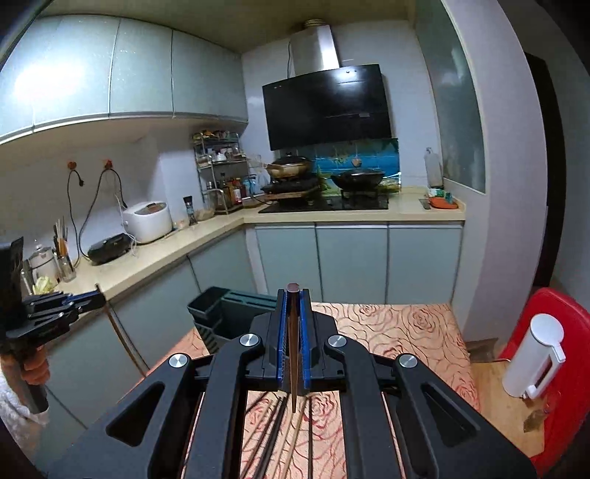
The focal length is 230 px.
Of pixel column 374, row 78 and pixel column 213, row 124, the lower depth value goes to pixel column 374, row 78.
Seen from the camera, pixel column 466, row 224 lies at a depth of 814 millimeters.
Pixel column 311, row 52 is at a depth of 1180 millimeters.
Pixel column 166, row 170 lies at roughly 1196 millimeters from the camera.
The distance from the camera to pixel column 399, row 240 is 1001 millimeters.
By my estimate, pixel column 389, row 62 is 1089 millimeters from the camera.
